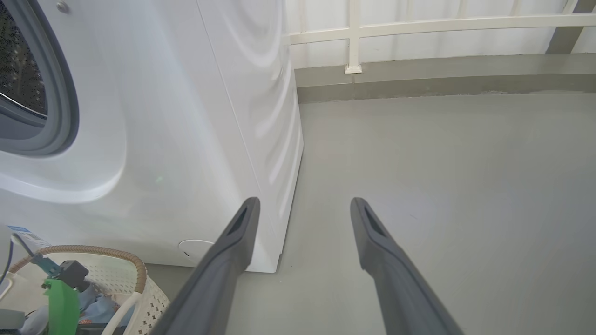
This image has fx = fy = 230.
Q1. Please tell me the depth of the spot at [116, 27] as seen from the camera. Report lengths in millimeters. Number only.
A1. 156

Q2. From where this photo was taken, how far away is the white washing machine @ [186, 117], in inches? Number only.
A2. 8

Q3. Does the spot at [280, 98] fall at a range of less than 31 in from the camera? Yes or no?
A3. Yes.

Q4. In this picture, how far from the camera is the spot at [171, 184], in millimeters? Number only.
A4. 267

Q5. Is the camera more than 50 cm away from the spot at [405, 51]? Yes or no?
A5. Yes.

